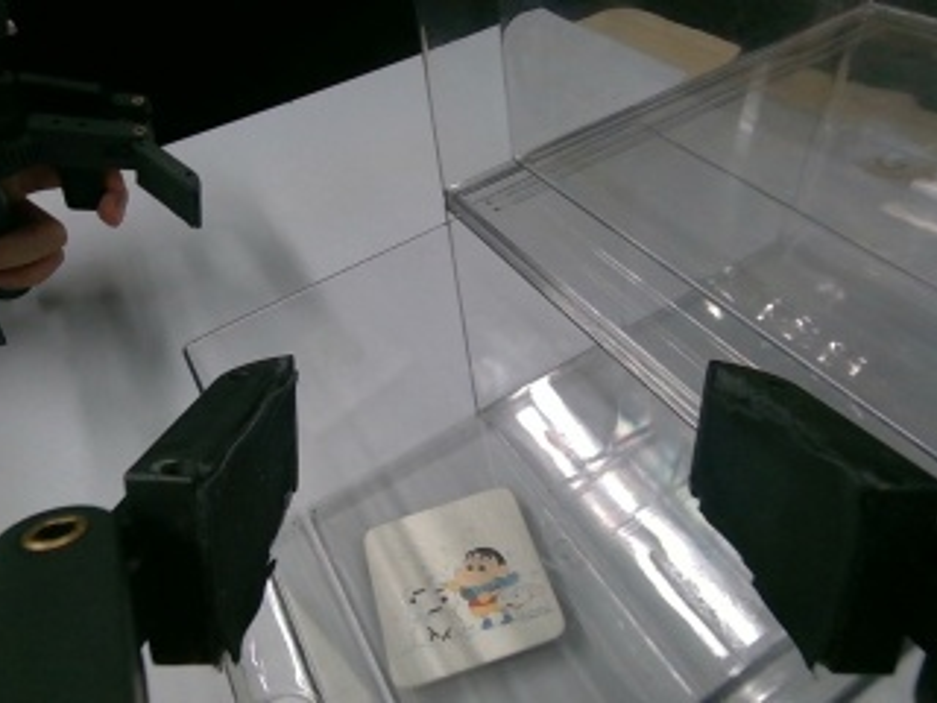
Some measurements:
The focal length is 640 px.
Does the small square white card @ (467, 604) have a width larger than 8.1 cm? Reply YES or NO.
NO
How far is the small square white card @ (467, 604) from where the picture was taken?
The depth is 21.9 cm.
